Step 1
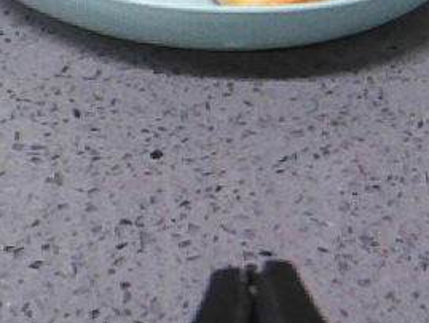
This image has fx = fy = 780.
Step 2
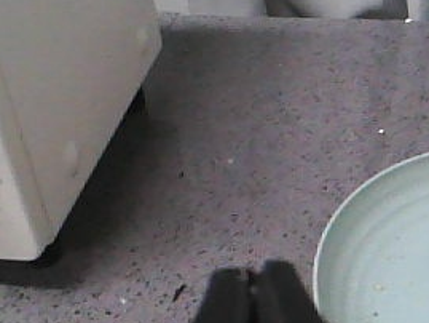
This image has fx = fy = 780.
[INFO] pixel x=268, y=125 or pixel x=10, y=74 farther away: pixel x=268, y=125
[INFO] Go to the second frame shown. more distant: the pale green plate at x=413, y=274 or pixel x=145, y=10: pixel x=145, y=10
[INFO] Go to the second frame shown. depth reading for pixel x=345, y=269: 38 centimeters
